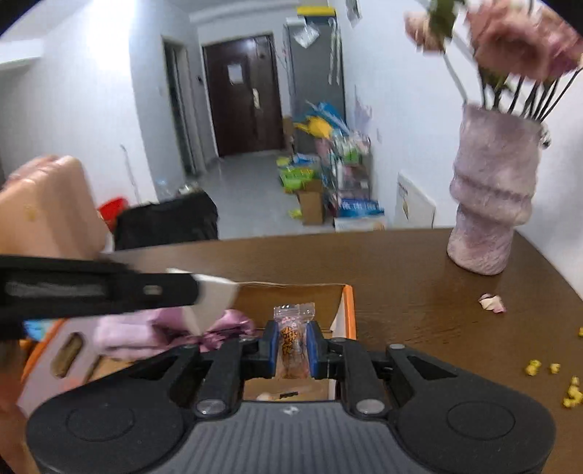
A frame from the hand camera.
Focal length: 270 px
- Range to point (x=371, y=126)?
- 161.2 centimeters
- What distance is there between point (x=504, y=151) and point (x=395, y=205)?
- 120.4 centimeters
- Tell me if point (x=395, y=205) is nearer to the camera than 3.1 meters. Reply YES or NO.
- YES
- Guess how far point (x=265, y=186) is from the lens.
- 292.4 centimeters
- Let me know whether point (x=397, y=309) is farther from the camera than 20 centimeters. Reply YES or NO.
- YES
